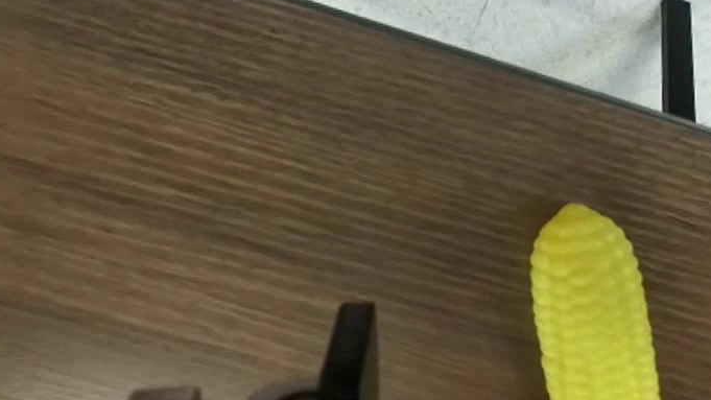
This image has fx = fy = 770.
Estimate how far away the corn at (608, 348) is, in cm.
22.5
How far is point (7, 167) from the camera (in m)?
0.228
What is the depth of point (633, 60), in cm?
96.8
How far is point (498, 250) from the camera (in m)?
0.238
